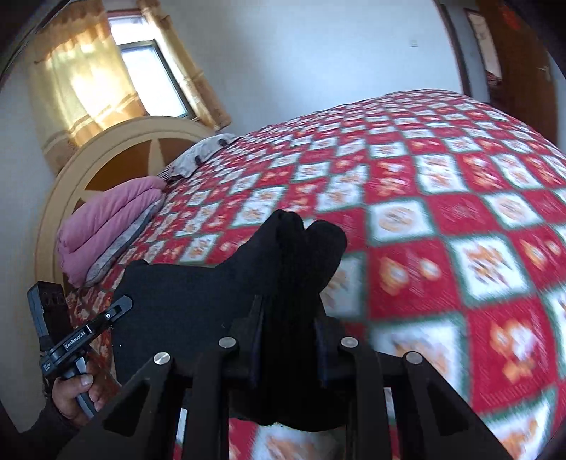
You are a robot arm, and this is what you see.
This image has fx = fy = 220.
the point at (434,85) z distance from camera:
1329 mm
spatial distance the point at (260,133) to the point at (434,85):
1853 mm
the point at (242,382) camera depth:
61 mm
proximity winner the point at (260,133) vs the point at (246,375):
the point at (246,375)
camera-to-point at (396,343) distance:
155 mm
